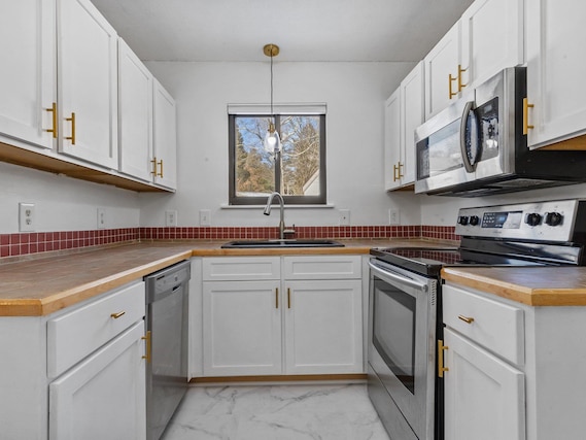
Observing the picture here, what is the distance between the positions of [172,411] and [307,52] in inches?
94.1

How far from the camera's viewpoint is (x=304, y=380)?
7.01 feet

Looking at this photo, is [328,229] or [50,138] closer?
[50,138]

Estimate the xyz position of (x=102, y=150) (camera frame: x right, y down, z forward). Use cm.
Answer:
(-83, -30, 157)

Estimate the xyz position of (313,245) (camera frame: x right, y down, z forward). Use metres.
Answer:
(0.13, 0.16, 2.30)

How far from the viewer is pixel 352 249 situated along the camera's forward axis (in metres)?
2.08

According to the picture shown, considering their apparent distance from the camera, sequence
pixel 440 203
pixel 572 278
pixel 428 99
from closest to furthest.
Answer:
pixel 572 278 < pixel 428 99 < pixel 440 203

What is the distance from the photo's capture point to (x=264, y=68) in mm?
2738

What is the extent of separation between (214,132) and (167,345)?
5.43 feet

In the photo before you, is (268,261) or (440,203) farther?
(440,203)

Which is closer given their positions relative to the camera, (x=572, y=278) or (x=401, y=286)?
(x=572, y=278)

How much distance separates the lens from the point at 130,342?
124 cm

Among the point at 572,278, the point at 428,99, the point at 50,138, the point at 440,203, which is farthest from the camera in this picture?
the point at 440,203

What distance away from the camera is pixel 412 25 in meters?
2.25

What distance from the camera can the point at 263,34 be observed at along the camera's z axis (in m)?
2.33

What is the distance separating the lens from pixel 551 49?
1.15m

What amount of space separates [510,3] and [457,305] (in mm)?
1101

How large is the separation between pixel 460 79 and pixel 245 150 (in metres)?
1.64

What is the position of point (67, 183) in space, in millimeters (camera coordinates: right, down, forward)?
(-1158, -185, 1834)

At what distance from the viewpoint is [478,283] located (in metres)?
1.05

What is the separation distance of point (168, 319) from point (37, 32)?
1208mm

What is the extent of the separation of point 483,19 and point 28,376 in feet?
6.34

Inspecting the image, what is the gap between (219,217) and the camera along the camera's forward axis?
2.74 meters
